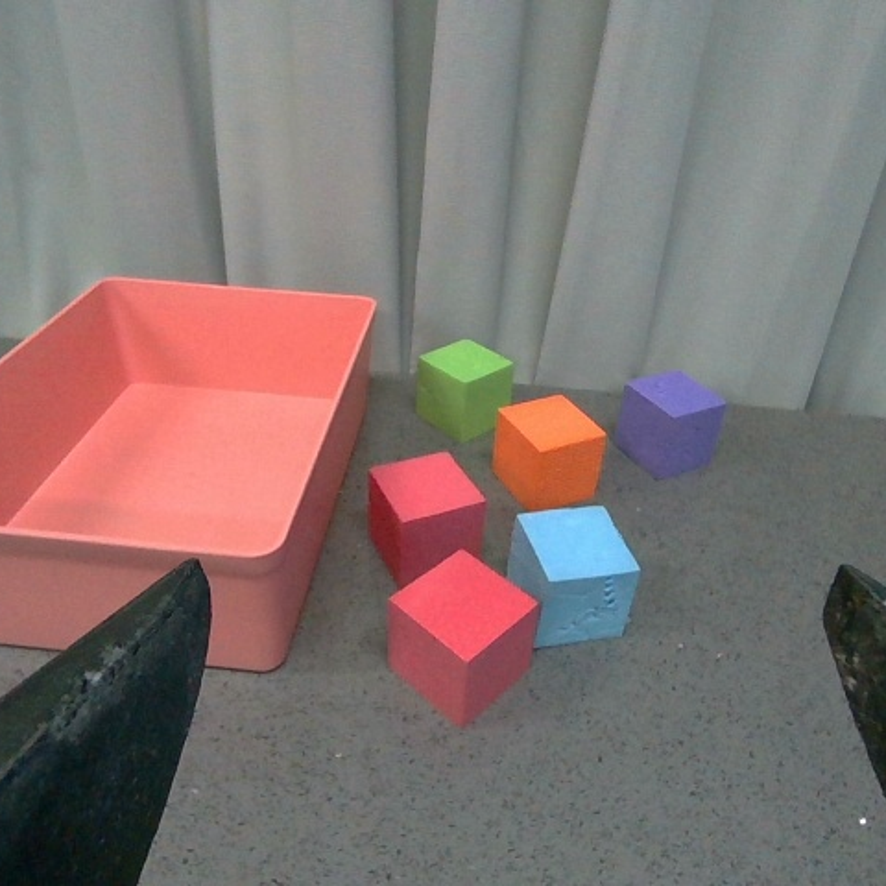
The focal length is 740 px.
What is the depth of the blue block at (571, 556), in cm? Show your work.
Real size ≈ 8.1 cm
Edge pixels: (564, 507), (583, 639)
Size in pixels = √((583 - 564)² + (639 - 507)²) = 133 px
Distance = focal length × real size / size in pixels = 740 × 8.1 / 133 = 45.1 cm
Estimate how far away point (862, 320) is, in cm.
68.2
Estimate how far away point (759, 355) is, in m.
0.688
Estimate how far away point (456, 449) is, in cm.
63.3
